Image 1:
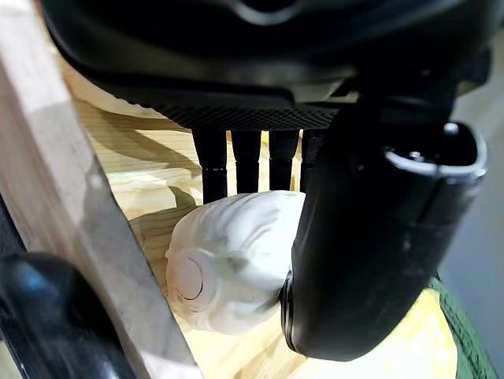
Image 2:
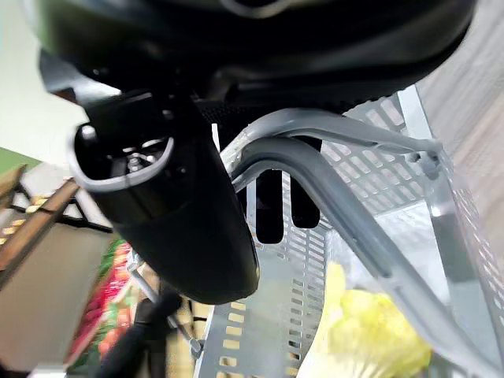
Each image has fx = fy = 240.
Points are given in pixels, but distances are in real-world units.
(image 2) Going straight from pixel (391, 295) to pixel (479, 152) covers 82.0 cm.
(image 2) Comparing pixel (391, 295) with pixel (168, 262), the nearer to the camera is pixel (168, 262).
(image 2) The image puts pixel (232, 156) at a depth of 8.8 cm.
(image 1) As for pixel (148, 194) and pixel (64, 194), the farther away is pixel (148, 194).
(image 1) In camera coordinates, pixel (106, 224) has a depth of 7.5 cm.
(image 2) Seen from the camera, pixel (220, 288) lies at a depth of 7.5 cm.
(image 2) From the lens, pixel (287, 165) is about 8.5 cm away.
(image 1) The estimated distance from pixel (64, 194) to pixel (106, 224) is 1.4 cm.
